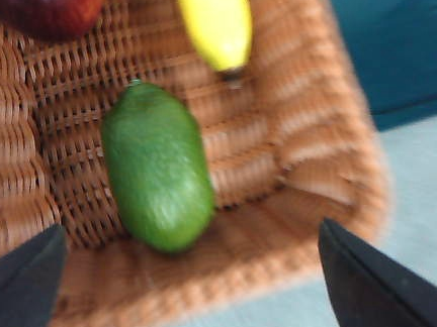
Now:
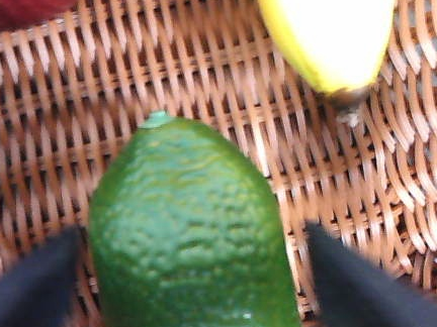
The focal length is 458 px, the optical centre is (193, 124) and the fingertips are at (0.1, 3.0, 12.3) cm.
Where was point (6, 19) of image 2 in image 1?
[60, 33]
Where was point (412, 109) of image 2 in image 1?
[273, 85]
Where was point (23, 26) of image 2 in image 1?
[62, 42]
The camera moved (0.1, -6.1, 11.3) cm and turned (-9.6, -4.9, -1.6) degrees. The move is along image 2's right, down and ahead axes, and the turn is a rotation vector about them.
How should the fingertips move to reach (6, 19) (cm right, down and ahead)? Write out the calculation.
Match in image 1: (60, 33)
Lens distortion: small
Without the rotation = (60, 33) rotated by (9.6, 4.9, 1.6) degrees = (100, -51)
Parallax in x = 100 - 6 = 94 px
Pixels from centre = 100 - 193 = -93 px
Depth = (focal length * move right - pixels from centre * move ahead) / parallax = (458 * 0.1 - (-93) * 11.3) / 94 = (45.8 - (-1050.9)) / 94 = 1096.7 / 94 = 11.7 cm
Right of the camera = (x - centre x) * depth / focal length = (6 - 193) * 11.7 / 458 = -4.8 cm
Down from the camera = (y - centre y) * depth / focal length = (19 - 124) * 11.7 / 458 = -2.7 cm
From the fingertips = (right, down, depth) - fingertips = (-4.8, -2.7, 11.7) - (0.1, 3.0, 12.3) = (-4.9, -5.7, -0.6) cm
Would the fingertips close on that exact spot? no
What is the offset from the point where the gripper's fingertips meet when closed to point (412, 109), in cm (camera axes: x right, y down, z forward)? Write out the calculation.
Match in image 1: (273, 85)
Lens distortion: small
Without the rotation = (273, 85) rotated by (9.6, 4.9, 1.6) degrees = (319, 7)
Parallax in y = 7 - 109 = -102 px
Pixels from centre = 7 - 124 = -117 px
Depth = (focal length * move down - pixels from centre * move ahead) / parallax = (458 * (-6.1) - (-117) * 11.3) / (-102) = (-2793.8 - (-1322.1)) / (-102) = -1471.7 / (-102) = 14.4 cm
Right of the camera = (x - centre x) * depth / focal length = (412 - 193) * 14.4 / 458 = 6.9 cm
Down from the camera = (y - centre y) * depth / focal length = (109 - 124) * 14.4 / 458 = -0.5 cm
From the fingertips = (right, down, depth) - fingertips = (6.9, -0.5, 14.4) - (0.1, 3.0, 12.3) = (6.8, -3.5, 2.1) cm
Would the fingertips close on that exact spot? no
